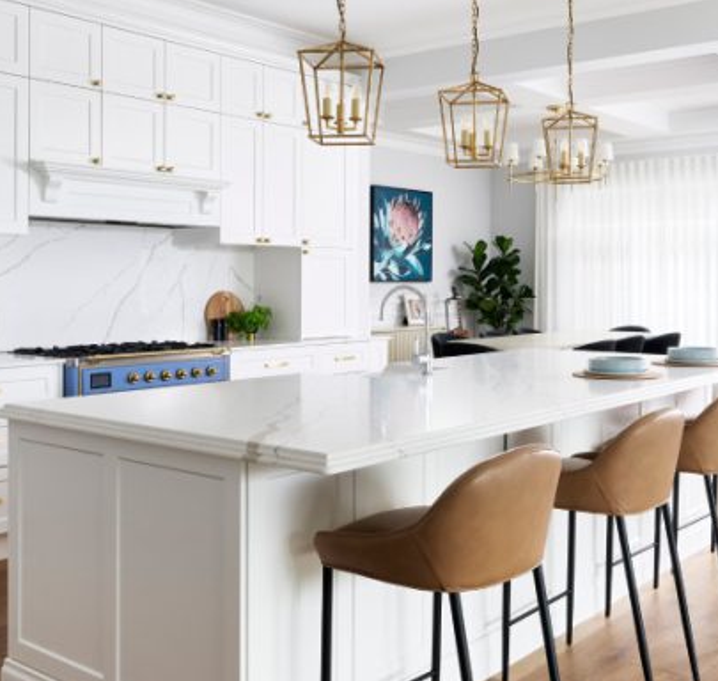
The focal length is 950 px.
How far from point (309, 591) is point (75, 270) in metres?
3.27

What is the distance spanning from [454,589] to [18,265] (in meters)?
3.54

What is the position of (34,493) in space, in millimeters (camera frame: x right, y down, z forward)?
(-878, 413, 2678)

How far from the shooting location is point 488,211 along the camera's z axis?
9867mm

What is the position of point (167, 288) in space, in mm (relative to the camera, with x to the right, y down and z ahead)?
(-1107, -310, 5597)

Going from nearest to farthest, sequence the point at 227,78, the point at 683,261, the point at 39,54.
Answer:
the point at 39,54, the point at 227,78, the point at 683,261

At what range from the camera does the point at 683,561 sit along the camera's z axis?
13.2 feet

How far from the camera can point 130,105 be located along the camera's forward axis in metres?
4.88

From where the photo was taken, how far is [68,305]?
511cm

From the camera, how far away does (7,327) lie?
4846mm

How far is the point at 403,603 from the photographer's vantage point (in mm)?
2654

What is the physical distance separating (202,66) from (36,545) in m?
3.25

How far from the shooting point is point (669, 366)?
3775 millimetres

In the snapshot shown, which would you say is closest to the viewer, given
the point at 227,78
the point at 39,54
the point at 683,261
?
the point at 39,54

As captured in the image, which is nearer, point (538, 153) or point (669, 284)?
point (538, 153)

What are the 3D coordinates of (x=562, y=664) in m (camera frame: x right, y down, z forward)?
(0.65, 1.02, 3.03)

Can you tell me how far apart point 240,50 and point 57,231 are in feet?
4.70

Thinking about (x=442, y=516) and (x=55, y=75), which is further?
(x=55, y=75)

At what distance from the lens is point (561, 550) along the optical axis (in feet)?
11.0

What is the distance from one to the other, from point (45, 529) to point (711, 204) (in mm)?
7200

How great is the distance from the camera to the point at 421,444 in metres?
2.11

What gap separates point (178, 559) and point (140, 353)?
99.9 inches

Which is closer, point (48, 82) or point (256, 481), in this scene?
point (256, 481)
